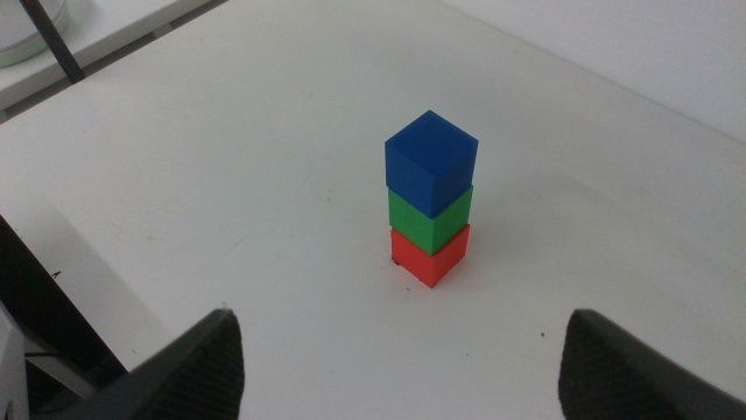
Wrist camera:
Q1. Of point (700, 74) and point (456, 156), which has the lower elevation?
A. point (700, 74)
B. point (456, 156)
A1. A.

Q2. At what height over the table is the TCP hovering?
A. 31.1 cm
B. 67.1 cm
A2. A.

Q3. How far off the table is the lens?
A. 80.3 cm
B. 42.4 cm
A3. B.

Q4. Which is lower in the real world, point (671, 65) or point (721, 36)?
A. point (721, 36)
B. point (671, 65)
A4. B.

